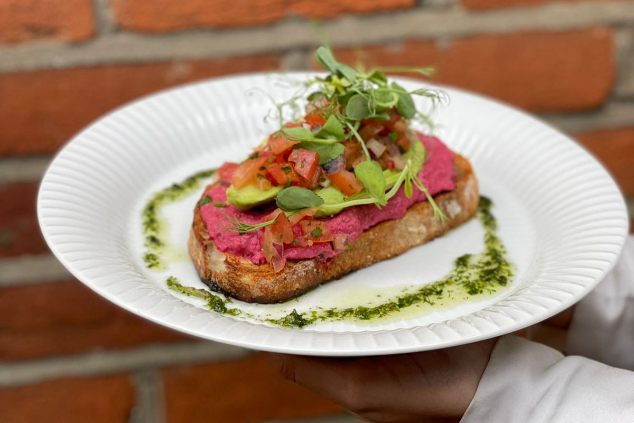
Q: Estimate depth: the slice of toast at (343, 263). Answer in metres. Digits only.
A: 0.444
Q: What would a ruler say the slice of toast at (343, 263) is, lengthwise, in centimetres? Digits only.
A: 12.8
